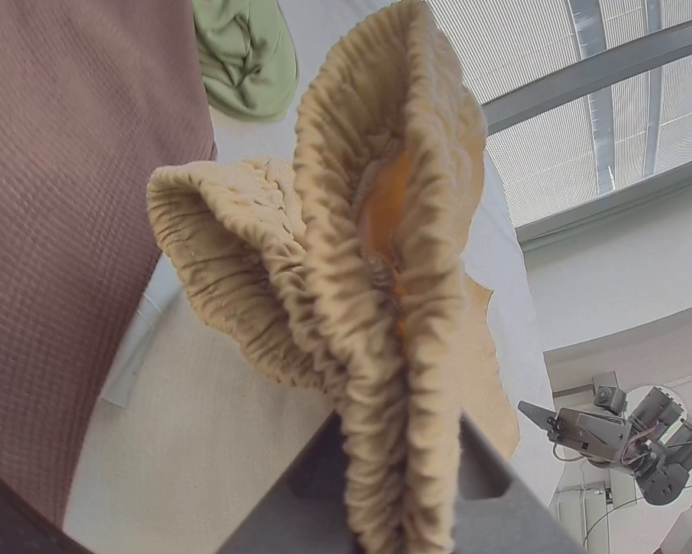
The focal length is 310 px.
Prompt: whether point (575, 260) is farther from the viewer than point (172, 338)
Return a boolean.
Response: True

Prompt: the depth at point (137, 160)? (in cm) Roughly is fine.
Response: I'd say 10 centimeters.

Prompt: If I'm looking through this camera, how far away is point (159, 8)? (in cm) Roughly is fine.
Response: Its depth is about 10 centimeters.

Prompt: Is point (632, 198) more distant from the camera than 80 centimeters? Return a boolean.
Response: True

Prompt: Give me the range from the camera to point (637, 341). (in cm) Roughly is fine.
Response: The depth is 170 centimeters.

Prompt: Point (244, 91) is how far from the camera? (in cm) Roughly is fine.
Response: About 16 centimeters from the camera.

